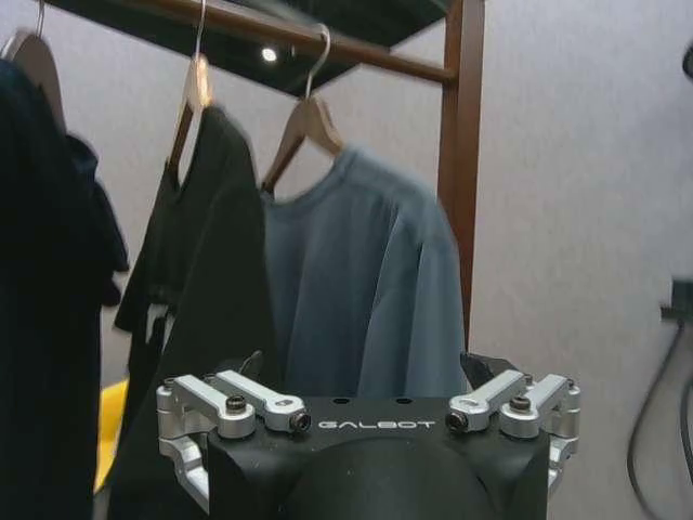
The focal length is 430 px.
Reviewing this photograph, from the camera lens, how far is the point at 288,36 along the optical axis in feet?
1.433

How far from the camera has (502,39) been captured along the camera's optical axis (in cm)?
114.9

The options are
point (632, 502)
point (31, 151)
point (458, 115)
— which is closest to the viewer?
point (31, 151)

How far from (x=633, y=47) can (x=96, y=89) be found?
1.660m

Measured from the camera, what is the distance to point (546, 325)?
3.258 feet

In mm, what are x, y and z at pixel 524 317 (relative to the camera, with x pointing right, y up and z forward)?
(446, -135, 1033)

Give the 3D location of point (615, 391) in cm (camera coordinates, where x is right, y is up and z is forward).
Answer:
(57.4, -27.0, 88.1)

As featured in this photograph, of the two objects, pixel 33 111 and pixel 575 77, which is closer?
pixel 33 111

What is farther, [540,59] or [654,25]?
[540,59]

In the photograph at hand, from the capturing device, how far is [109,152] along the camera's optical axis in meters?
1.557

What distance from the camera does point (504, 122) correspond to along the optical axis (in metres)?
1.118

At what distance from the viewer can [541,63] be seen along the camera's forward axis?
1.060 metres

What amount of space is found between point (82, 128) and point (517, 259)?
1539 millimetres

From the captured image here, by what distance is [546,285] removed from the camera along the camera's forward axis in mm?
1000

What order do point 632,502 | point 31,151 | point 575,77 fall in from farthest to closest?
point 575,77 > point 632,502 > point 31,151

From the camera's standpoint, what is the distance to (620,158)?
2.980ft

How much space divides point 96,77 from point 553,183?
1.574 meters

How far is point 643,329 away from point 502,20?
2.864 feet

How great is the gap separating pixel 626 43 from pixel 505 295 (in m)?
0.623

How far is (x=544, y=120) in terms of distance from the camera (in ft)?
3.410

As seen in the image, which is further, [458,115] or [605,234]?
[605,234]

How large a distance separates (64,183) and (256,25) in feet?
0.786

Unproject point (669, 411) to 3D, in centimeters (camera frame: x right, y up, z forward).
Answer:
(62.6, -28.3, 80.3)
